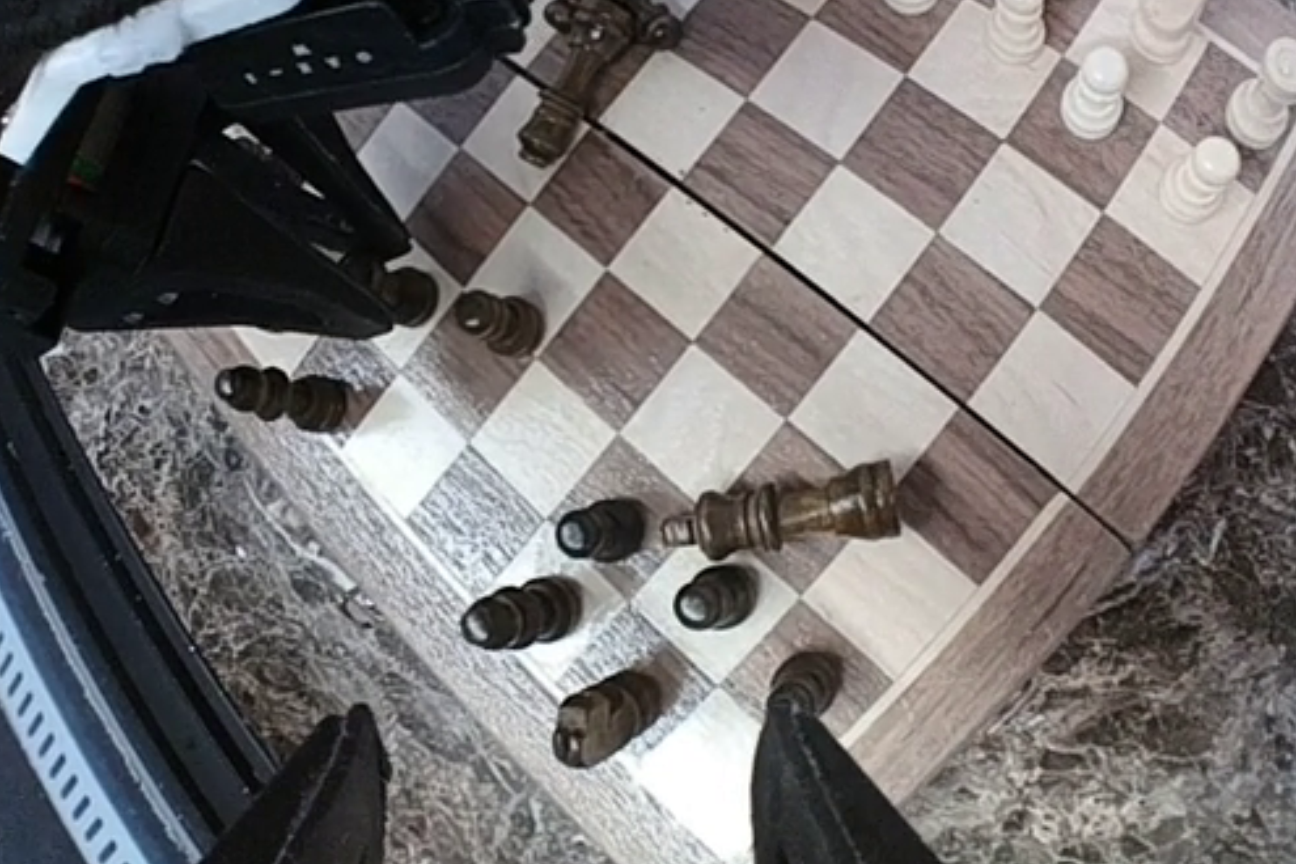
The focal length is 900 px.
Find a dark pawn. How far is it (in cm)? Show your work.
Position in the image: (608, 530)
Edges: (556, 531), (645, 531)
Size in pixels = 645 - 556 = 89 px
Physical size: about 2.2 cm
Depth = focal length * physical size / size in pixels = 900 * 2.2 / 89 = 22.2 cm
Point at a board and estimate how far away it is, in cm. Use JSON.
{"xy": [826, 247], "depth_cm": 21.3}
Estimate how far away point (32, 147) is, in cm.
13.6
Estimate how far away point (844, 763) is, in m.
0.079
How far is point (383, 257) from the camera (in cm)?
22.6
